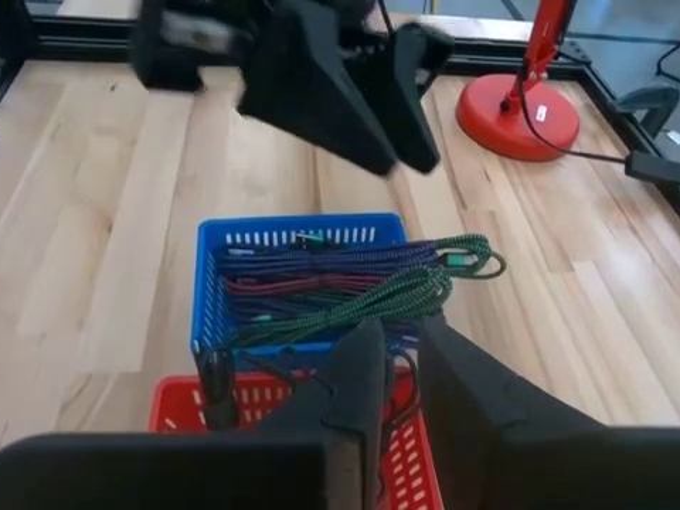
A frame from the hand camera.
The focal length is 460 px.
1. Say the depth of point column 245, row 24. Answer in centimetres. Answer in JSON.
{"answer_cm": 20}
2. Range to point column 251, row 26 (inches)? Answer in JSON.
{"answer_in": 8}
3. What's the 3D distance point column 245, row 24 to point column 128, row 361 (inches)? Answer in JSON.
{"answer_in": 10}
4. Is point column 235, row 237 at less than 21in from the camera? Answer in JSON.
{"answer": true}
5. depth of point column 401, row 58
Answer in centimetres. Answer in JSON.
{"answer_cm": 24}
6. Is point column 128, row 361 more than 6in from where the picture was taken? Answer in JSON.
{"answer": true}
